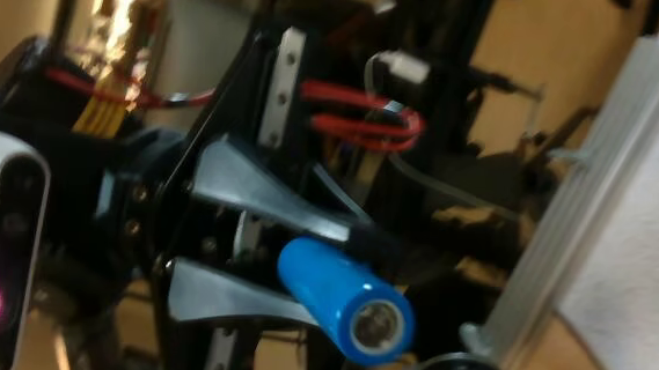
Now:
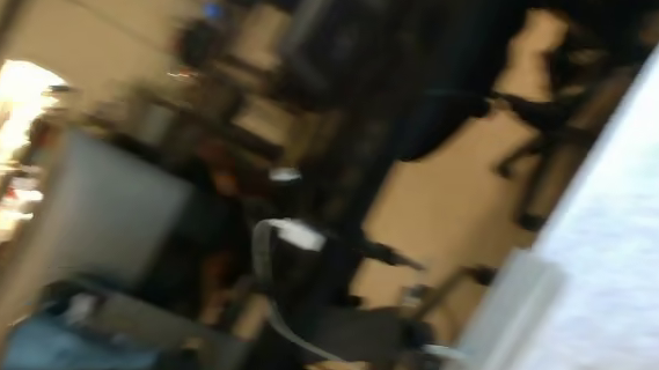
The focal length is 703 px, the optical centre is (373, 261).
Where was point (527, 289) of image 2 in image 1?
[654, 77]
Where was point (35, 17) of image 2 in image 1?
out of view
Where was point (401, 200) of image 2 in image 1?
[512, 44]
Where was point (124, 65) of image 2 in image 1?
out of view
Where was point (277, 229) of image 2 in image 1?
[386, 65]
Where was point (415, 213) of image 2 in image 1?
[528, 55]
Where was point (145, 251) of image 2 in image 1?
hidden
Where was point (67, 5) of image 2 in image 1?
out of view
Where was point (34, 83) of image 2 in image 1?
out of view
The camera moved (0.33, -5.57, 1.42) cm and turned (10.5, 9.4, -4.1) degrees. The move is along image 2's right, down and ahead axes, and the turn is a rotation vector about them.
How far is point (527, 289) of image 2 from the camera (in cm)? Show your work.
In image 1: (654, 77)
Lens distortion: small
With the camera's turn undone = (654, 77) rotated by (-10.5, -9.4, 4.1) degrees = (529, 230)
Shift in y = 230 - 289 = -59 px
Pixels from centre = 230 - 261 = -31 px
Depth = (focal length * move down - pixels from centre * move ahead) / shift = (703 * (-5.57) - (-31) * 1.42) / (-59) = (-3915.71 - (-44.02)) / (-59) = -3871.69 / (-59) = 65.6 cm
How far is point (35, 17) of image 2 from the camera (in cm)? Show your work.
In image 1: out of view, so can't triangulate
Estimated depth ≈ 311.6 cm
